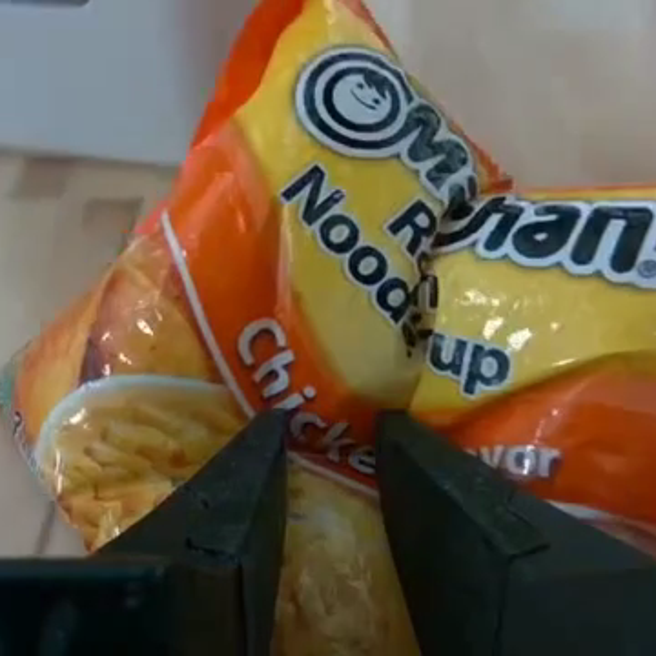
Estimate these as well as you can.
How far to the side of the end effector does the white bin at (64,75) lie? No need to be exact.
left by 0.07 m
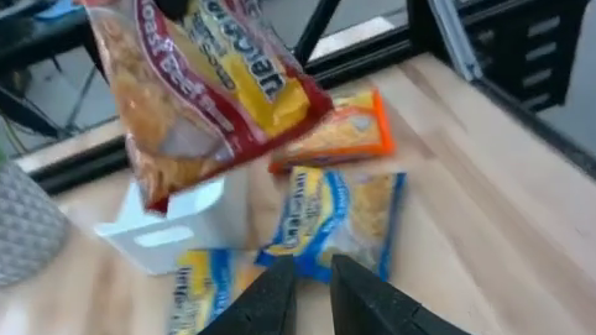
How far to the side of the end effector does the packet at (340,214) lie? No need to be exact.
right by 0.05 m
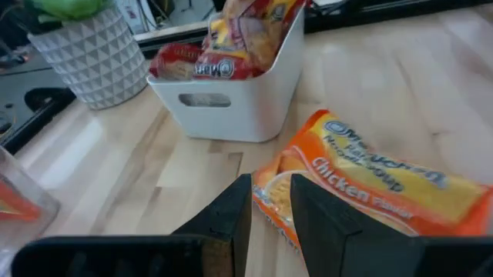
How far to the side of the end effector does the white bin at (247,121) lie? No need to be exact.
left by 0.01 m
